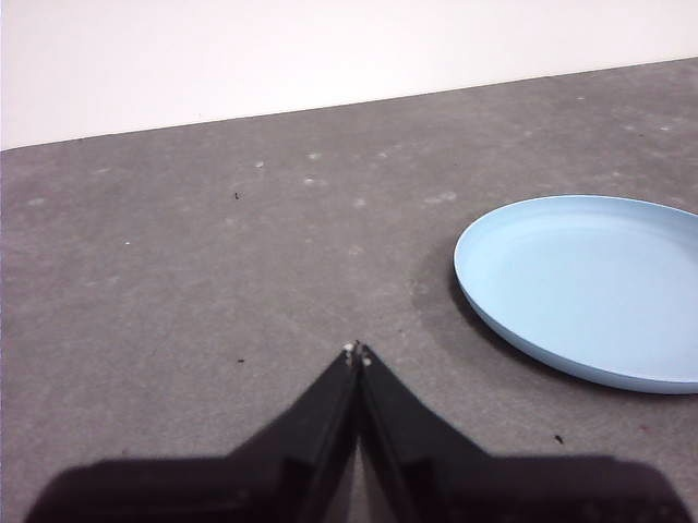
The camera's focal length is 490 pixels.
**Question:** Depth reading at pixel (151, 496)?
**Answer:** 5.3 cm

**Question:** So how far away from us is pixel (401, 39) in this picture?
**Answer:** 72.2 cm

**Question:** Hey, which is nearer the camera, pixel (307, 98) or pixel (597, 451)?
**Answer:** Pixel (597, 451)

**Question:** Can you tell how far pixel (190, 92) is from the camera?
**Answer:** 69.3 cm

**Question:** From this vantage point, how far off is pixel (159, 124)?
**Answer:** 70.6 cm

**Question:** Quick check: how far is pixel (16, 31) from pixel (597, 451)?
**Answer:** 75.1 cm

